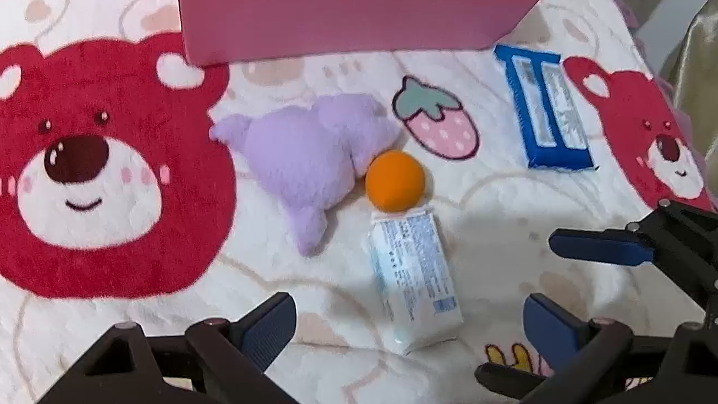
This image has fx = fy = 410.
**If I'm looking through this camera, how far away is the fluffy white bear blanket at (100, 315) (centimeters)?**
18.9 centimeters.

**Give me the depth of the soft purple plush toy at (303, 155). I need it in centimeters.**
24.6 centimeters.

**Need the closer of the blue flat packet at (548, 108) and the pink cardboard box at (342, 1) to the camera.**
The pink cardboard box.

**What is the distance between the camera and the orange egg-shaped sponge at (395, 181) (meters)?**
0.262 meters.

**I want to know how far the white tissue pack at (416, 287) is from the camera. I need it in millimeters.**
252 millimeters.

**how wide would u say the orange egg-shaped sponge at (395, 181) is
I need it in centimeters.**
4.1 centimeters.

